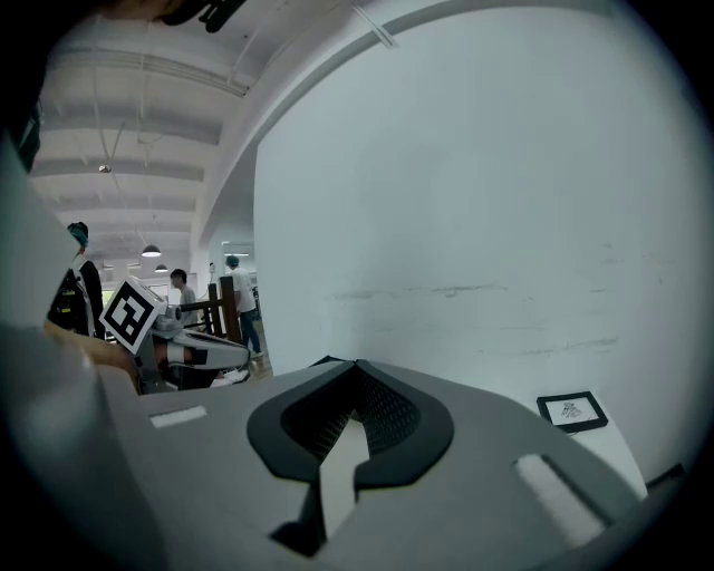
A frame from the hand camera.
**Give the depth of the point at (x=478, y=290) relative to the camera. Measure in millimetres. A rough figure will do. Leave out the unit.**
309

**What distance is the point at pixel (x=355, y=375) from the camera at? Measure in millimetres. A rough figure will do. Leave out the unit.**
99

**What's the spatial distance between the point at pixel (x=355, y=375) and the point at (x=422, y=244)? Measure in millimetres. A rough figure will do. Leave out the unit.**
341

